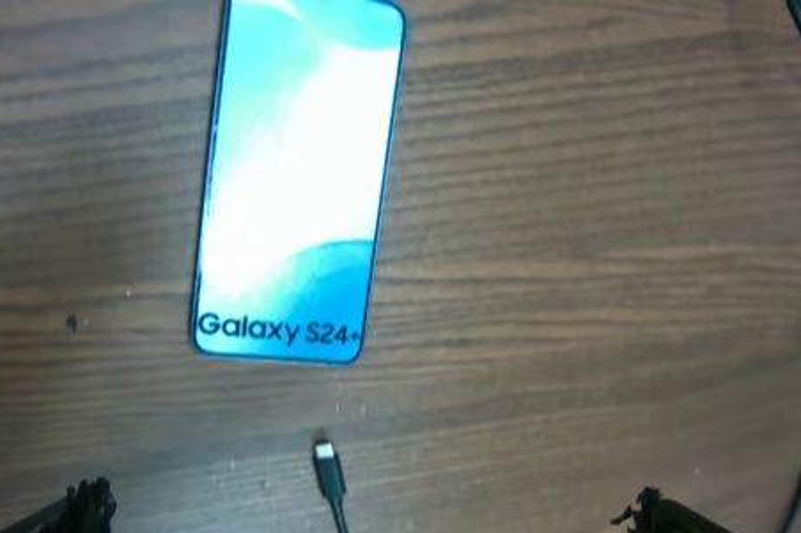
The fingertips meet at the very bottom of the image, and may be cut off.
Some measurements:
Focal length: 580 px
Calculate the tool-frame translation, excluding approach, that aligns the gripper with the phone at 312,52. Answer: left: 2.7 cm and up: 6.7 cm
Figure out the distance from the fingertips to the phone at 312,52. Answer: 20.1 cm
